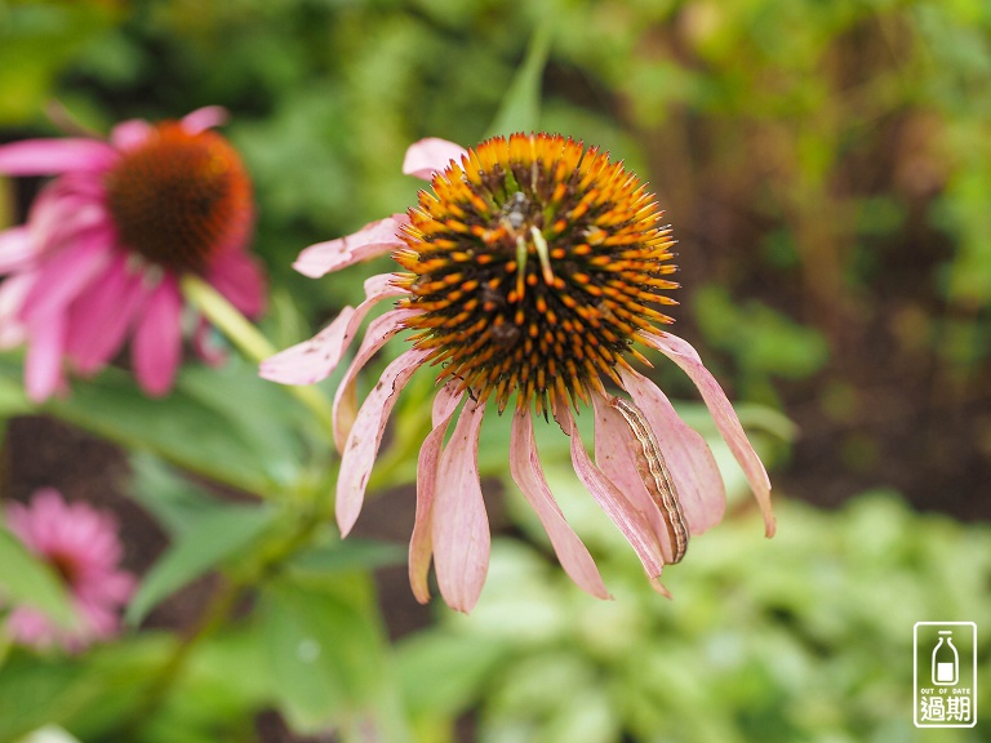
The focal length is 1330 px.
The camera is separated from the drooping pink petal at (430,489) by 0.175 m.
